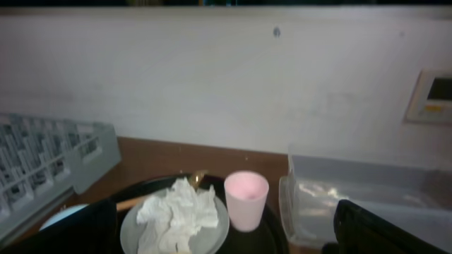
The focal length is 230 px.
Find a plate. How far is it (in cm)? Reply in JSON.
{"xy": [206, 242], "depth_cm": 38.6}
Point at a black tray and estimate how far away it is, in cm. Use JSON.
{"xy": [264, 240], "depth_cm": 39.3}
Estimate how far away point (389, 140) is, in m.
0.607
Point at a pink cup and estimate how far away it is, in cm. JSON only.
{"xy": [245, 183], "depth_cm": 43.3}
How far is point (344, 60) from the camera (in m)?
0.555
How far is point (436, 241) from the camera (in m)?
0.344
